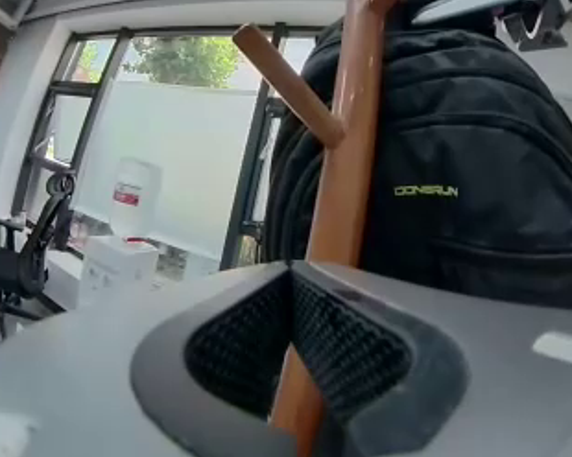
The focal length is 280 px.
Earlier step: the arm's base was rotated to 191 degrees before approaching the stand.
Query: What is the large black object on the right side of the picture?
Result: It is a backpack.
Query: Can you estimate how far the spot at x=353, y=87 is from the spot at x=107, y=268? Reply in plain English.
Result: A string stretched from the spot at x=107, y=268 to the spot at x=353, y=87 would measure 5.4 feet.
Query: What's the camera's distance to the spot at x=353, y=87? Reply in plain English.
Result: In camera coordinates, the spot at x=353, y=87 has a depth of 0.6 feet.
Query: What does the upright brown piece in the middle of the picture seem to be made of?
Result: It seems to be made of wood.
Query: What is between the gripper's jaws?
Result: A brown pole with a peg sticking out is between the jaws.
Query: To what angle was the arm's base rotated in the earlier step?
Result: The arm's base was rotated to 191 degrees.
Query: What distance is the spot at x=347, y=87 from the camera at? Reply in plain English.
Result: The depth at the spot at x=347, y=87 is 0.6 feet.
